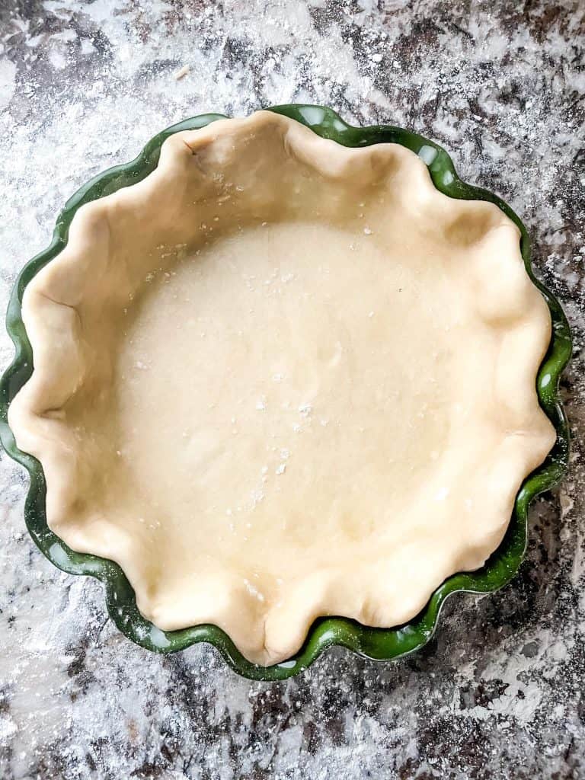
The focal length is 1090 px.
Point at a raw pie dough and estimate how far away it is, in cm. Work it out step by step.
Position in the image: (282, 385)
Edges: (9, 416), (544, 350)
Apparent span = sqrt((544 - 9)**2 + (416 - 350)**2) = 539 px
Real span ~ 25.0 cm
Depth = focal length * real span / apparent span = 1090 * 25.0 / 539 = 50.6 cm
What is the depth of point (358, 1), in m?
0.56
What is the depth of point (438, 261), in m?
0.51
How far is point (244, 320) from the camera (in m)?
0.52
